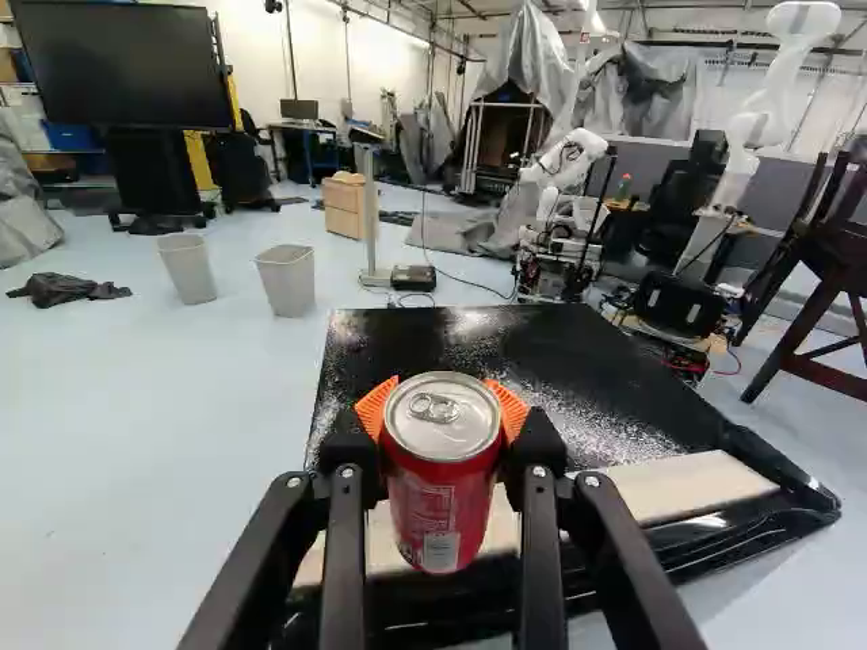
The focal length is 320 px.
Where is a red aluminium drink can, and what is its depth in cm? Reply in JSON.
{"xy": [440, 440], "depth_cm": 13.7}
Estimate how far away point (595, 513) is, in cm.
11.0
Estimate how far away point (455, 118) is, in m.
7.95
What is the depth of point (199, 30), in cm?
239.3
